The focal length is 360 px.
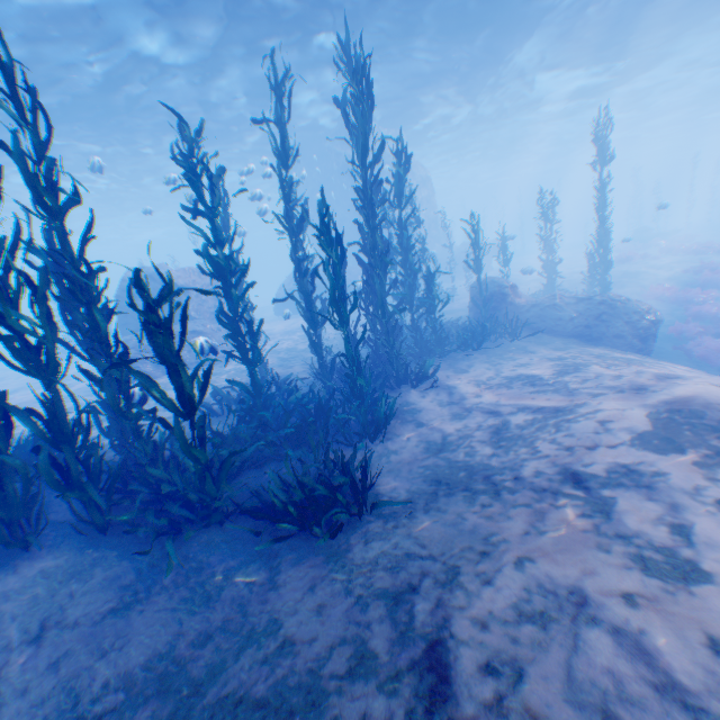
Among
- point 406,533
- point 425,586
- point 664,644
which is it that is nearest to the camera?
point 664,644

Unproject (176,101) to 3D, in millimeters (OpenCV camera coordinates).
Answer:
(-9620, -13503, 18828)

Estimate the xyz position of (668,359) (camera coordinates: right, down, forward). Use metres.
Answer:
(10.81, -0.02, 12.60)

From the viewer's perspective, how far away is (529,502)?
155 inches

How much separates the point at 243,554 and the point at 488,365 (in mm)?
7877

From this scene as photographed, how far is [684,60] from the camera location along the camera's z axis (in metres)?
25.1

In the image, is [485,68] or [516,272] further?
[516,272]

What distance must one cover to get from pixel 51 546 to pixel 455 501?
5337 mm

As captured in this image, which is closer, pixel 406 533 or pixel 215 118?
pixel 406 533

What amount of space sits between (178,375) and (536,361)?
8733 mm

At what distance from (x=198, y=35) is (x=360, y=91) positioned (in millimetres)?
11615

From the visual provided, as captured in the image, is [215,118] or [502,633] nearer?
[502,633]

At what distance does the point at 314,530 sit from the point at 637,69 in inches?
1436

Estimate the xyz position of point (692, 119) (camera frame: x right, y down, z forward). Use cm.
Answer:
(4109, -2969, 4450)

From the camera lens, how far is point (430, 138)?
1314 inches

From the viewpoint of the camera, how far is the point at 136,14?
12477mm

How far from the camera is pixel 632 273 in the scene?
845 inches

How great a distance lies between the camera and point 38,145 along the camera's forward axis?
4035 mm

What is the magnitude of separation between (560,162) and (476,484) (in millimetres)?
72195

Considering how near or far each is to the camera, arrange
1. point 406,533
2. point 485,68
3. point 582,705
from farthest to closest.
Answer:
point 485,68 → point 406,533 → point 582,705

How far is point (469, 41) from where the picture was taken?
703 inches

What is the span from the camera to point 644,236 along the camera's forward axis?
34406mm

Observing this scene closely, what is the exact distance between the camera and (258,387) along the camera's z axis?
7352 mm
